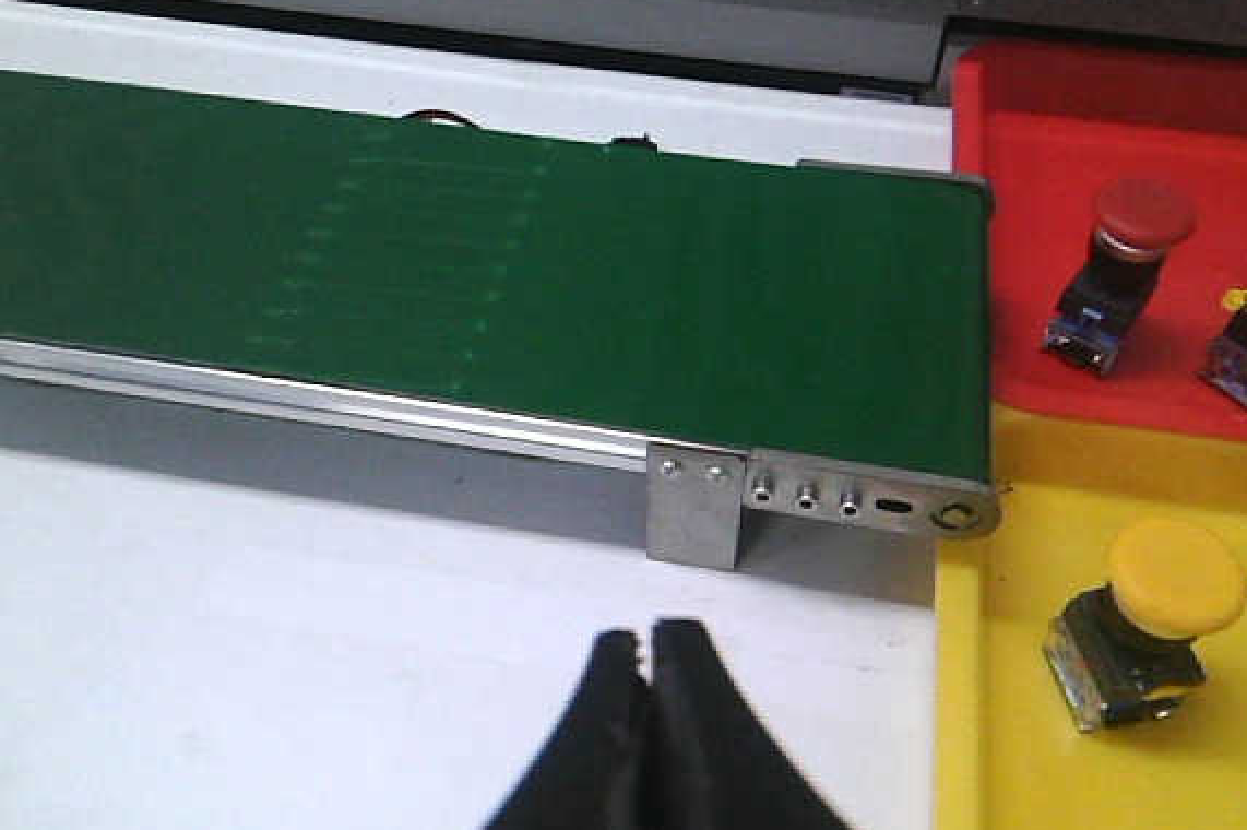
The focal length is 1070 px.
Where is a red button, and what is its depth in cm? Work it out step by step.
Position in the image: (1143, 212)
Endpoints: (1095, 214), (1195, 214)
Span in the image = 1195 - 1095 = 100 px
Physical span ≈ 3.6 cm
Distance from the camera = focal length × physical span / span in the image = 1070 × 3.6 / 100 = 38.5 cm
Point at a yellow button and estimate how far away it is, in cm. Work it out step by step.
Position in the image: (1178, 582)
Endpoints: (1178, 520), (1178, 636)
Span in the image = 636 - 520 = 116 px
Physical span ≈ 3.5 cm
Distance from the camera = focal length × physical span / span in the image = 1070 × 3.5 / 116 = 32.3 cm
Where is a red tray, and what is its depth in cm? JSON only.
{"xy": [1055, 119], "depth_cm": 56.6}
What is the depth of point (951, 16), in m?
0.537
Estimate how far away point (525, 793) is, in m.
0.081
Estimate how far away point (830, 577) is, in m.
0.397
